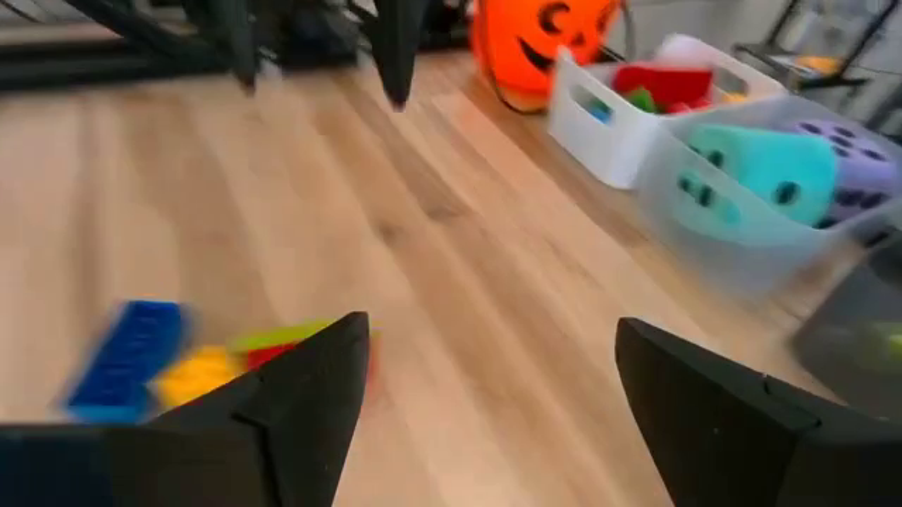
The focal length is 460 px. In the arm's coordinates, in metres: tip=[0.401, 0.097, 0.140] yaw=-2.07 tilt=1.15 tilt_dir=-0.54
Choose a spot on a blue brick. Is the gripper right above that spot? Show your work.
Blue brick: pixel (127, 358)
Going straight down, the gripper lands: below the image
Gap right in the image ≈ -0.166 m
Gap up in the image ≈ 0.062 m
Image right, in the arm's axes = (cos(yaw), sin(yaw)) = (cos(-2.07), sin(-2.07)) = (-0.479, -0.878)
Image up, in the arm's axes = (-sin(yaw), cos(yaw)) = (0.878, -0.479)
Move = gap right × image right + gap up × image up = -0.166 × (-0.479, -0.878) + 0.062 × (0.878, -0.479) = (0.134, 0.116) m
Target = tip + move = (0.401, 0.097) + (0.134, 0.116) = (0.535, 0.213) m
Distance to move = √(0.134² + 0.116²) = 0.177 m
Lined up (within 0.02 m)? 0.177 ≥ 0.02, so no
